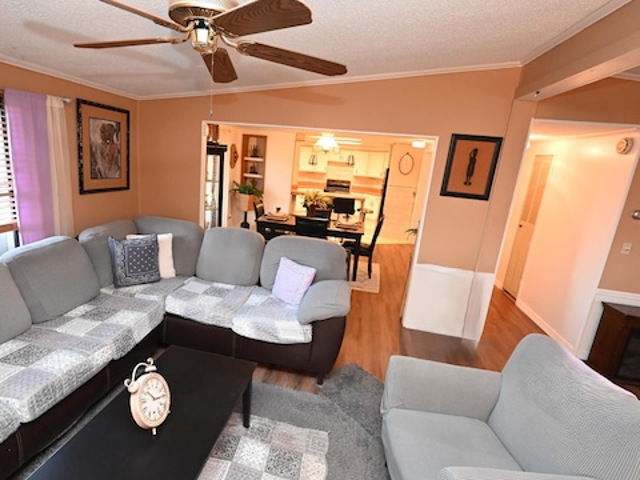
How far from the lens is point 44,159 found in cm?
256

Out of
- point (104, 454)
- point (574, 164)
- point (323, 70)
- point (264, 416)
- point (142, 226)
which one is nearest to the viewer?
point (104, 454)

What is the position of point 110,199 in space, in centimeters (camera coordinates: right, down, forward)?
(-234, -45, 349)

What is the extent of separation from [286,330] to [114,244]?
174cm

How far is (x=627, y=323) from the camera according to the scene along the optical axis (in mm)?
3214

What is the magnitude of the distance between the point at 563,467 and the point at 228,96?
394cm

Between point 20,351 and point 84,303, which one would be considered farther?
point 84,303

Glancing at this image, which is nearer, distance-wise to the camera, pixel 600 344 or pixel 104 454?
pixel 104 454

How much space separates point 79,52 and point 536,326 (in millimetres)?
5378

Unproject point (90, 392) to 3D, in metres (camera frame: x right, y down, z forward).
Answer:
(-1.42, 0.94, 1.92)

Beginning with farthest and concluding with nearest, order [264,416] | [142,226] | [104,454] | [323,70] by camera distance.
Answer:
[142,226] → [264,416] → [323,70] → [104,454]

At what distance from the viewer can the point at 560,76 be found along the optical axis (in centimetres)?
260

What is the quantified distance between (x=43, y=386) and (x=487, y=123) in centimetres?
403

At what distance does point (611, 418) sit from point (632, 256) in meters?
2.84

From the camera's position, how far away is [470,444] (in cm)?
168

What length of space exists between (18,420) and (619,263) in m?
4.74

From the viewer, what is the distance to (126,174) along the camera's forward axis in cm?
372

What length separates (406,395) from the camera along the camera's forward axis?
189cm

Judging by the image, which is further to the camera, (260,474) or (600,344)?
(600,344)

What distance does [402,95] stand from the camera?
11.6 feet

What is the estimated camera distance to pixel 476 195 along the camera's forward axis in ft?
11.9

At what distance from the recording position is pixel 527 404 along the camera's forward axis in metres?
1.71

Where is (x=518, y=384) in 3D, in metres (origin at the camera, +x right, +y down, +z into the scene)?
(0.97, 0.72, 1.82)
